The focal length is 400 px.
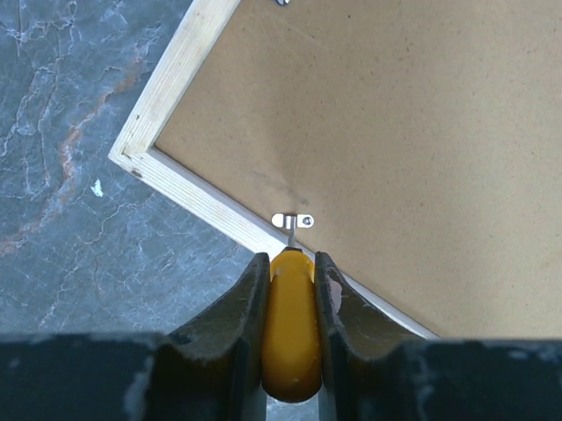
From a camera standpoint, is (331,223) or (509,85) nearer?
(509,85)

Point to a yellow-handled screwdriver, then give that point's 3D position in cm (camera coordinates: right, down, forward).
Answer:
(292, 331), at (0.2, 2.4, 7.9)

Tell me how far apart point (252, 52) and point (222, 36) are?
1.5 centimetres

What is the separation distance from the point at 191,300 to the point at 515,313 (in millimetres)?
206

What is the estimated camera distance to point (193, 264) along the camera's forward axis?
0.25 metres

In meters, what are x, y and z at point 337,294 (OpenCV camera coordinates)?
(0.014, 0.022, 0.100)

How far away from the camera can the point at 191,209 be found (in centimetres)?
21.0

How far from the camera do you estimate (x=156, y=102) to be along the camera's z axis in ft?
0.62

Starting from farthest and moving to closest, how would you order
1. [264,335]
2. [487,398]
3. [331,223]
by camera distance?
1. [331,223]
2. [264,335]
3. [487,398]

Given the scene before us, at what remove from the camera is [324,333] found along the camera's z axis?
0.08 m

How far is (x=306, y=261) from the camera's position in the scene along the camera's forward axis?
0.13 meters

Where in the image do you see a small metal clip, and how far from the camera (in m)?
(292, 221), 0.219 m

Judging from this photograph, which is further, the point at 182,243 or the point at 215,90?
the point at 182,243

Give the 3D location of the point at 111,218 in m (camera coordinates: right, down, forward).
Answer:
(-0.101, 0.005, 0.239)

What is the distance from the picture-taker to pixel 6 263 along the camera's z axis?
259mm

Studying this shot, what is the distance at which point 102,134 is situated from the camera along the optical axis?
0.714 ft

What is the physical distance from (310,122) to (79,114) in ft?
0.40

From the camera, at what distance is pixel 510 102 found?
184 millimetres

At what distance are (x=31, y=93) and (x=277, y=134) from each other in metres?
0.13
